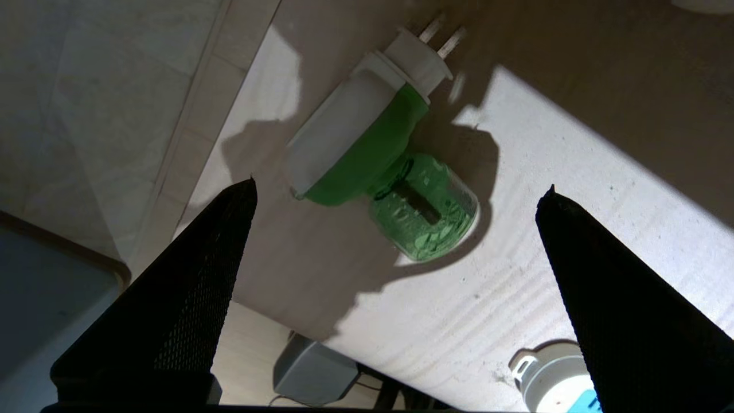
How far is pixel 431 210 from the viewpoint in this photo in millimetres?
171

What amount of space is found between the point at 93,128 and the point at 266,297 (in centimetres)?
109.6

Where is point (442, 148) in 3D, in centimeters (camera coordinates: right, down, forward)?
(3.9, -3.4, 19.6)

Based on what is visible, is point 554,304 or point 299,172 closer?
point 299,172

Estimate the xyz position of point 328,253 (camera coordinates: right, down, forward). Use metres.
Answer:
(-0.024, 0.024, 0.223)

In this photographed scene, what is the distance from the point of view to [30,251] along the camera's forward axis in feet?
3.560

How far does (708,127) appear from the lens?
0.189 metres

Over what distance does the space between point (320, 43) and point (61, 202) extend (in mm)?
1324

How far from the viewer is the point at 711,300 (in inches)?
8.92

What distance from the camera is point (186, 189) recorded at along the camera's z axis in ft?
3.598

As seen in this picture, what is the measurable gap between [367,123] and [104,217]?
1296mm

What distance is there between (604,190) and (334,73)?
0.157 metres

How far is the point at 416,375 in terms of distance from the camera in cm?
25.8

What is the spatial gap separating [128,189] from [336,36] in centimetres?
115.6

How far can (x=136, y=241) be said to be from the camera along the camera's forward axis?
117.9 centimetres

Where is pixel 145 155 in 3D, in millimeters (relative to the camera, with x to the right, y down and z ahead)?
(-632, -165, 1051)

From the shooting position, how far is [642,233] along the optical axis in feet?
0.694

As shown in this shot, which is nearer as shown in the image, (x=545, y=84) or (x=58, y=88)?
(x=545, y=84)

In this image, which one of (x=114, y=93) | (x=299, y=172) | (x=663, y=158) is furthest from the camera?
(x=114, y=93)

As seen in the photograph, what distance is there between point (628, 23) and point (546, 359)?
0.628ft

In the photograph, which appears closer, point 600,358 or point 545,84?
point 600,358

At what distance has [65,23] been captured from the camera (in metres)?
0.921

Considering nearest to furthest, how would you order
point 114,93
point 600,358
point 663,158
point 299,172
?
point 600,358 < point 299,172 < point 663,158 < point 114,93
